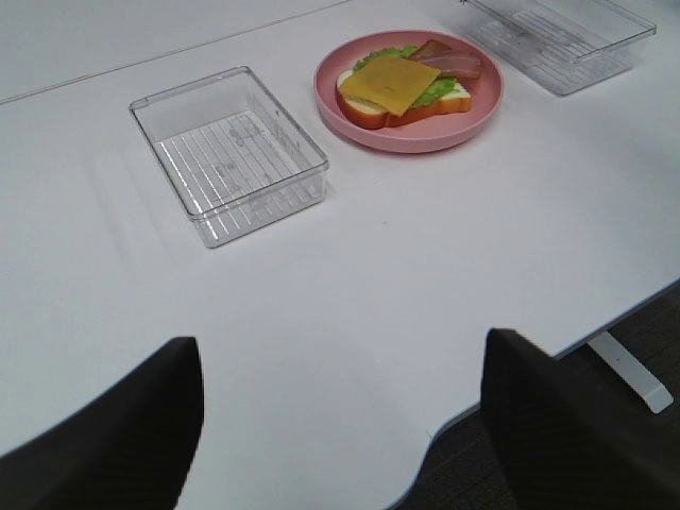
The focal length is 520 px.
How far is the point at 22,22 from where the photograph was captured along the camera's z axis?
2.476ft

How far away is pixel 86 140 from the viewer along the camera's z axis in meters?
0.574

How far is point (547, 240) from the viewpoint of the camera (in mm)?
466

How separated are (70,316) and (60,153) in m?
0.218

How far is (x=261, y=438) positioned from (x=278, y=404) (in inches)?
1.00

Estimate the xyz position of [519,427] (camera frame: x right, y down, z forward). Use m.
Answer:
(0.035, 0.037, 0.101)

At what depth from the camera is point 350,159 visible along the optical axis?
54.4 cm

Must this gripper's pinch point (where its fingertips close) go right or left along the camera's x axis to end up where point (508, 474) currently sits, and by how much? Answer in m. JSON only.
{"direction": "right", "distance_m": 0.035}

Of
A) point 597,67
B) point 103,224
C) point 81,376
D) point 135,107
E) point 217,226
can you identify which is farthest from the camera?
point 597,67

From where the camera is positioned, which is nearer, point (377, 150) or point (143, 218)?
point (143, 218)

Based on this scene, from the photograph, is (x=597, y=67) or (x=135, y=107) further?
(x=597, y=67)

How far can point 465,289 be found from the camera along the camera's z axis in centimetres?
43.4

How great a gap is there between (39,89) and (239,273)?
0.397 m

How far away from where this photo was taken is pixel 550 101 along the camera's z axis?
60.1 cm

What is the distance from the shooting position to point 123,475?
0.080 metres

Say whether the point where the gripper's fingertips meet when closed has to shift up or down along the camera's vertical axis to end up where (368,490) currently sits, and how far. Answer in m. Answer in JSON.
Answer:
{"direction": "down", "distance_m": 0.132}

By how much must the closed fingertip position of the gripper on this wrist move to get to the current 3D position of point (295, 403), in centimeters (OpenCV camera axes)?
(-3.0, 9.0, 25.2)

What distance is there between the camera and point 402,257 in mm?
457

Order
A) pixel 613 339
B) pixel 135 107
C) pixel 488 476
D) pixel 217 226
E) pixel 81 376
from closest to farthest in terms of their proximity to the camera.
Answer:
1. pixel 81 376
2. pixel 217 226
3. pixel 135 107
4. pixel 488 476
5. pixel 613 339

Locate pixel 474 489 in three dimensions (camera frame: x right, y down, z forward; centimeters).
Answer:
(26.1, 49.4, 101.5)

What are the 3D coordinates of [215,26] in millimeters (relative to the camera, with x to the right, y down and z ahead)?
(-172, -287, 737)

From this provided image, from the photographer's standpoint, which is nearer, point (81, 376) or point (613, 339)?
point (81, 376)

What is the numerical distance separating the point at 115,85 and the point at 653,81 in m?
0.643

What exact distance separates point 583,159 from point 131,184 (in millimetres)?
457

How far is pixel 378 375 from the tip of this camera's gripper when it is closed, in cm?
27.6

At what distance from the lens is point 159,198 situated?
0.513 metres

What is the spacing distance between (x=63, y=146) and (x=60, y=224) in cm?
12.1
